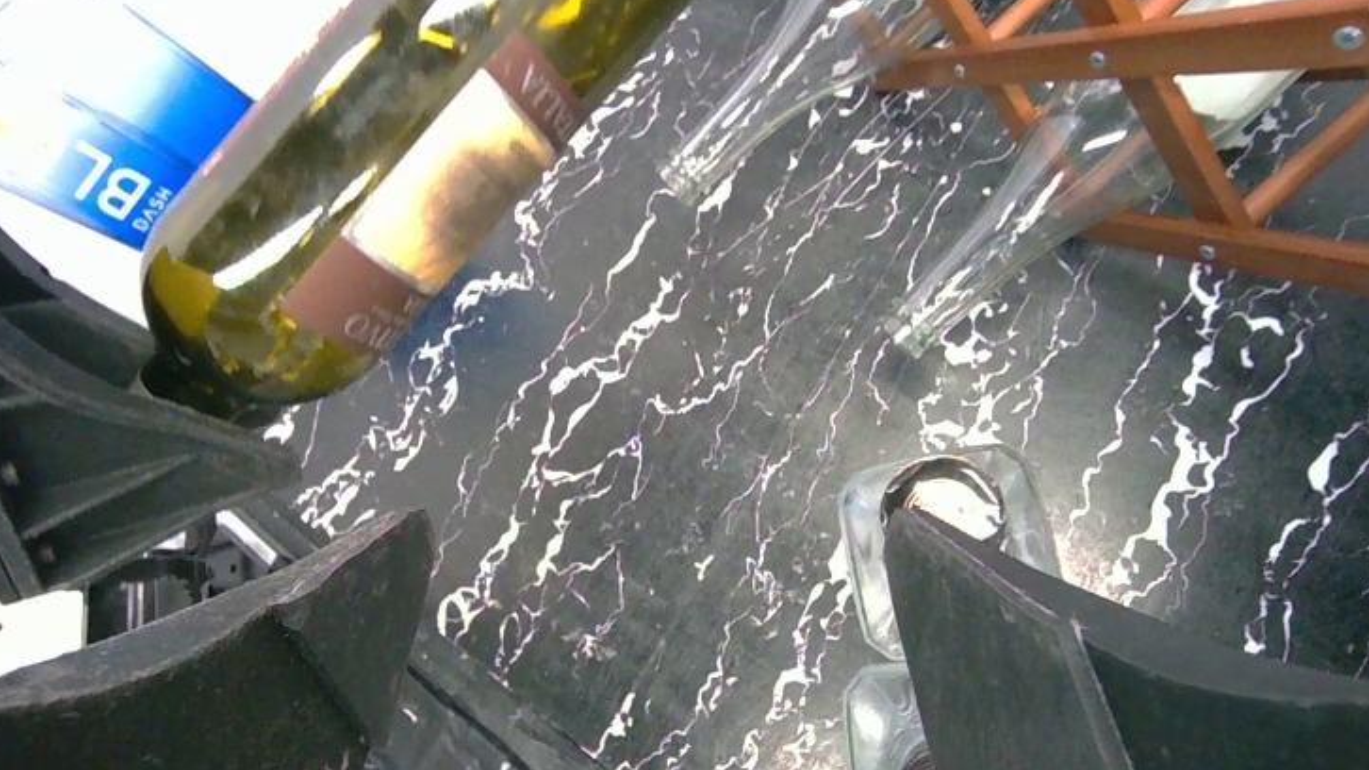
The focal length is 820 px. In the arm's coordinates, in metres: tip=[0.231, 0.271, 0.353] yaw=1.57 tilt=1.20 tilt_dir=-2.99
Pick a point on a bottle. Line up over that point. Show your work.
Bottle: pixel (413, 165)
Spot straight below the gripper: (869, 621)
Offset right in the picture ≈ -0.077 m
Offset up in the picture ≈ 0.106 m
Picture right, in the arm's axes = (cos(yaw), sin(yaw)) = (cos(1.57), sin(1.57)) = (0.001, 1.000)
Picture up, in the arm's axes = (-sin(yaw), cos(yaw)) = (-1.000, 0.001)
Move = offset right * picture right + offset up * picture up = -0.077 * (0.001, 1.000) + 0.106 * (-1.000, 0.001) = (-0.106, -0.077) m
Goal = tip + move = (0.231, 0.271) + (-0.106, -0.077) = (0.125, 0.194) m
Distance to move = sqrt((-0.106)^2 + (-0.077)^2) = 0.131 m
Lined up before moving (within 0.02 m)? 0.131 >= 0.02, so no
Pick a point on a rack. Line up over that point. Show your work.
Rack: pixel (1196, 157)
Spot straight below the gripper: (869, 621)
Offset right in the picture ≈ 0.163 m
Offset up in the picture ≈ 0.177 m
Picture right, in the arm's axes = (cos(yaw), sin(yaw)) = (cos(1.57), sin(1.57)) = (0.001, 1.000)
Picture up, in the arm's axes = (-sin(yaw), cos(yaw)) = (-1.000, 0.001)
Move = offset right * picture right + offset up * picture up = 0.163 * (0.001, 1.000) + 0.177 * (-1.000, 0.001) = (-0.177, 0.163) m
Goal = tip + move = (0.231, 0.271) + (-0.177, 0.163) = (0.054, 0.434) m
Distance to move = sqrt((-0.177)^2 + 0.163^2) = 0.241 m
Lined up before moving (within 0.02 m)? 0.241 >= 0.02, so no
